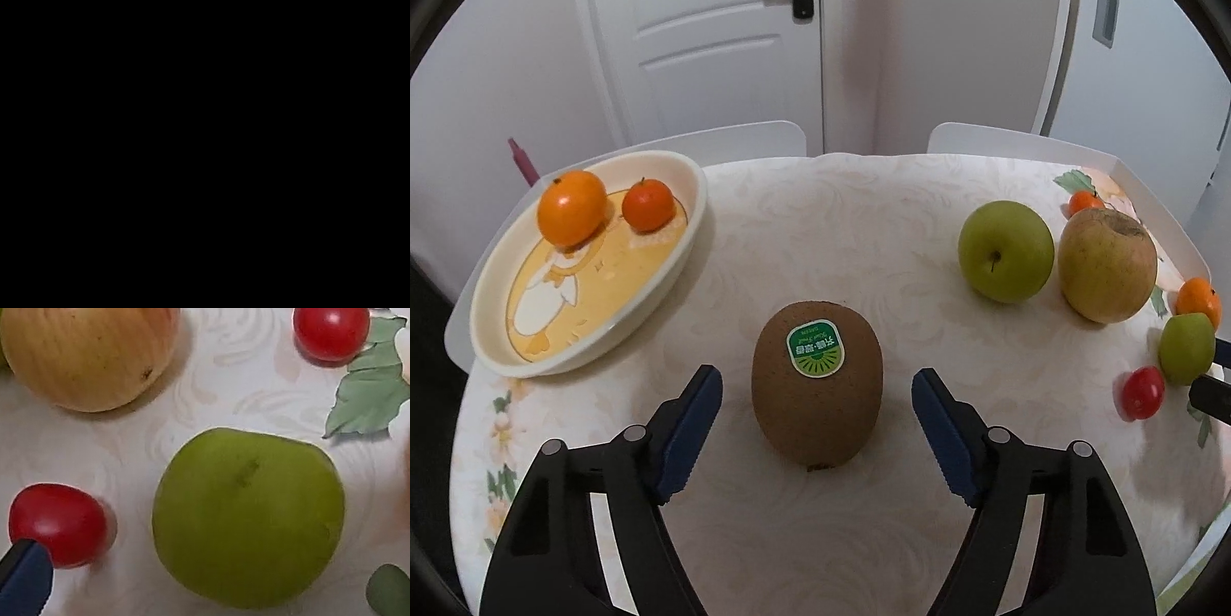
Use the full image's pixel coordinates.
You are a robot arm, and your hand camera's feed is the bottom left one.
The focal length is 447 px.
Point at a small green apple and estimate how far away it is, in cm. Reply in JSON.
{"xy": [249, 517], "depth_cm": 10.0}
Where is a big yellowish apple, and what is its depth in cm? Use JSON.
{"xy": [91, 325], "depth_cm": 13.8}
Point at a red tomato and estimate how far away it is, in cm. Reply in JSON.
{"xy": [59, 524], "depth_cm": 13.3}
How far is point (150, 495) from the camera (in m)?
0.159
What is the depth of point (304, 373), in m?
0.178
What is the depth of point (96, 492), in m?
0.163
